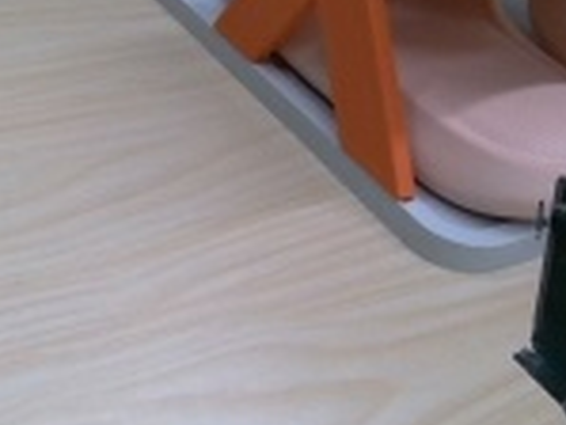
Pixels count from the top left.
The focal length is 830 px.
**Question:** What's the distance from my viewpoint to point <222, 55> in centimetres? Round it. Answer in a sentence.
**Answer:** Point <222, 55> appears at a camera distance of 39cm.

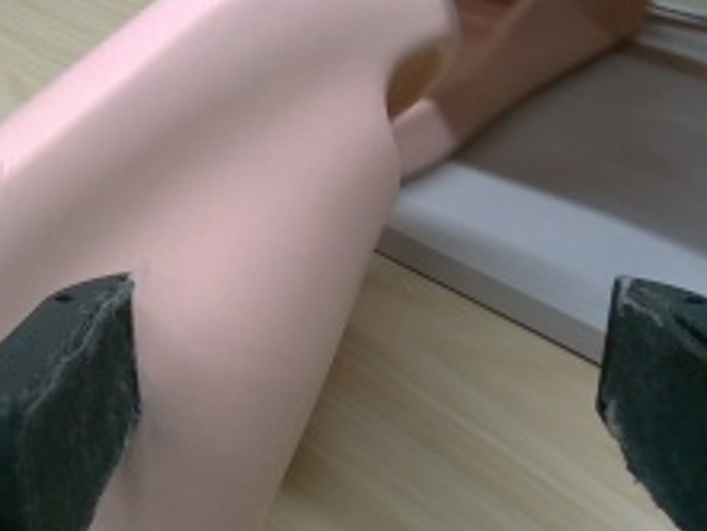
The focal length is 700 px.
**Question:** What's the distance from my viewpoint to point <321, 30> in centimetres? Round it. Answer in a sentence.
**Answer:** Point <321, 30> appears at a camera distance of 13cm.

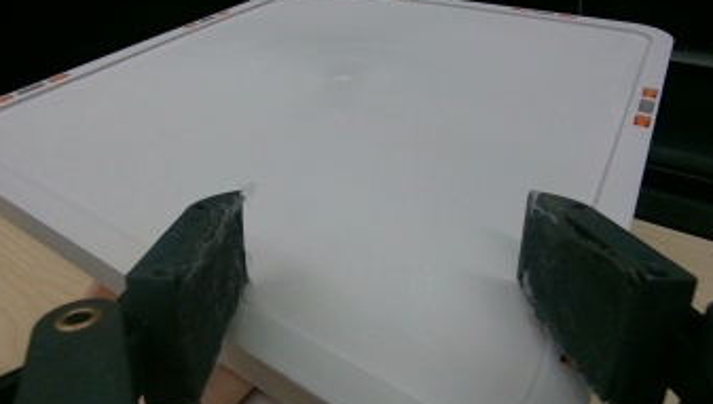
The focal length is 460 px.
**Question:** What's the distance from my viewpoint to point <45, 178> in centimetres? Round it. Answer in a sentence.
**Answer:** Point <45, 178> appears at a camera distance of 15cm.

